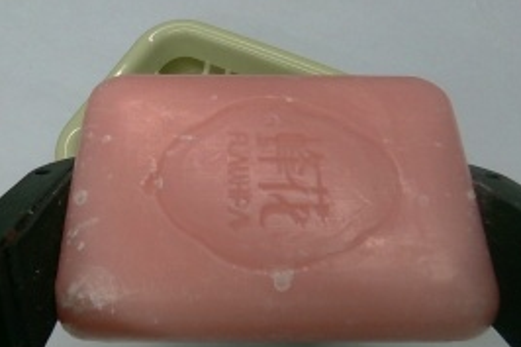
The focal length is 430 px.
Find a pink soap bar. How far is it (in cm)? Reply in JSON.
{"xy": [275, 212], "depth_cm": 7.3}
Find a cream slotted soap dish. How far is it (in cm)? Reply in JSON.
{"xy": [134, 53], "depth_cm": 16.9}
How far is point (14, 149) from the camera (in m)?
0.192
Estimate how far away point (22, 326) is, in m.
0.069
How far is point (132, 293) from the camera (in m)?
0.068
